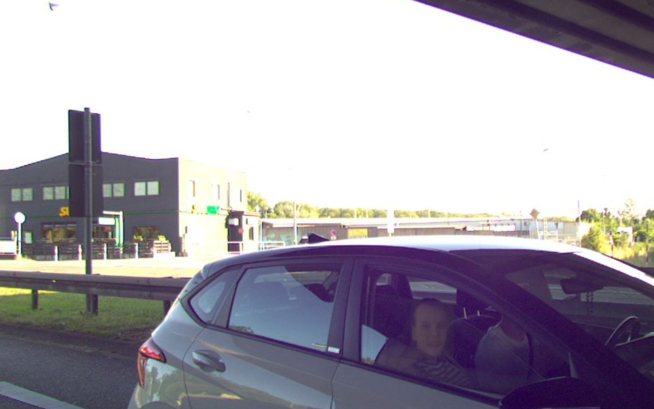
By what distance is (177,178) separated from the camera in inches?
1936

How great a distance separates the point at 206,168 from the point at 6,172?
17.1 meters

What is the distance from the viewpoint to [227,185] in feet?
182

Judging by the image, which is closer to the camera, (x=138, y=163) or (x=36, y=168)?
(x=138, y=163)

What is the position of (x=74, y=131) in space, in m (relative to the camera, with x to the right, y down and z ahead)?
(-4.33, -1.22, 11.42)

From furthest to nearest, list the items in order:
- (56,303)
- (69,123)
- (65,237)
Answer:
1. (65,237)
2. (56,303)
3. (69,123)

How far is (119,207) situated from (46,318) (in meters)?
41.8

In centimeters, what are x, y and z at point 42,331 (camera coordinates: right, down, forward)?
(-412, 181, 958)

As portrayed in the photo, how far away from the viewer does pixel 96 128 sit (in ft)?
38.4

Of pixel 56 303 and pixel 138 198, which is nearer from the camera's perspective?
pixel 56 303

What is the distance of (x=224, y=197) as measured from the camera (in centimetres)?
5477

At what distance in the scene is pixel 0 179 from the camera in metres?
55.3

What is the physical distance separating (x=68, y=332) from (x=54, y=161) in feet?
157

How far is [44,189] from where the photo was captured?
53.8 m

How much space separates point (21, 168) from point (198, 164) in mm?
15548

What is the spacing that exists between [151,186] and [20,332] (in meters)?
40.8

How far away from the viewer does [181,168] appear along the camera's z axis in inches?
1945

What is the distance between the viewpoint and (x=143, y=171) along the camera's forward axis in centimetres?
5027

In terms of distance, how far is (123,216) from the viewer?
50701 millimetres

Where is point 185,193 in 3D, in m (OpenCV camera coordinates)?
(-10.70, -0.81, 49.65)

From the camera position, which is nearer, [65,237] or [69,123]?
[69,123]

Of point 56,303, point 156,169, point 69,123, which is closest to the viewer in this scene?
point 69,123

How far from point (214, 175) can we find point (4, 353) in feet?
148
